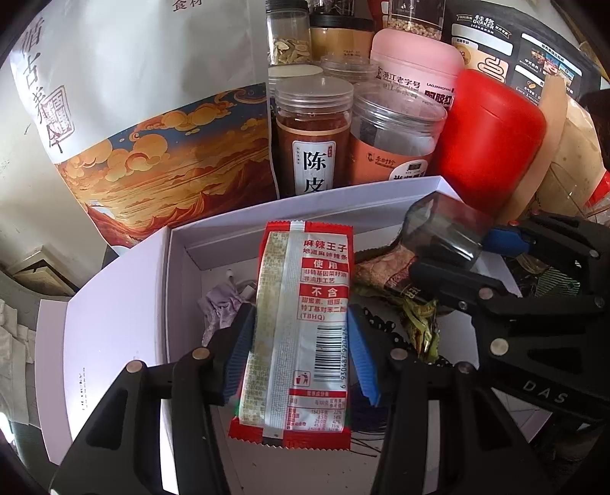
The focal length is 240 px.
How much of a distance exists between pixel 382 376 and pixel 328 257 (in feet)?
0.27

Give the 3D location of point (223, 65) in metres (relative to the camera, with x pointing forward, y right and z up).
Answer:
(0.094, -0.042, 0.097)

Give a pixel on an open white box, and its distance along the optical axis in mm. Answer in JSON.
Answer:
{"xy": [117, 304], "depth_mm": 125}

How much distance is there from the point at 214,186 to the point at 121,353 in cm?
12.9

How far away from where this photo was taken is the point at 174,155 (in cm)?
11.7

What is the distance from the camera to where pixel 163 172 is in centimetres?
12.2

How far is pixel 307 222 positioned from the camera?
156 mm

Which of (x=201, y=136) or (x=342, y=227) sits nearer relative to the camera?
(x=201, y=136)

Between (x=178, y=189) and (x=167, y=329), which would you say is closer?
(x=167, y=329)

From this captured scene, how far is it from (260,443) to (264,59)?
0.20 meters

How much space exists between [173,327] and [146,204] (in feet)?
0.28

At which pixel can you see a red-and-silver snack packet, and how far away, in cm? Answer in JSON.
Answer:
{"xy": [300, 335], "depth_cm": 11.3}

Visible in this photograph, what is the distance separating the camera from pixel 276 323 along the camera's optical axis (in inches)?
4.59

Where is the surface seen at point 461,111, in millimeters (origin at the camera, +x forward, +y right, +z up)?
(150, 145, 121)

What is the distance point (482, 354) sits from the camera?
0.06m

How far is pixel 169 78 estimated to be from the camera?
0.08 m

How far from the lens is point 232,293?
133 mm

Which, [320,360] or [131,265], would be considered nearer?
[320,360]

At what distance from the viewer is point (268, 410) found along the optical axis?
9.2cm
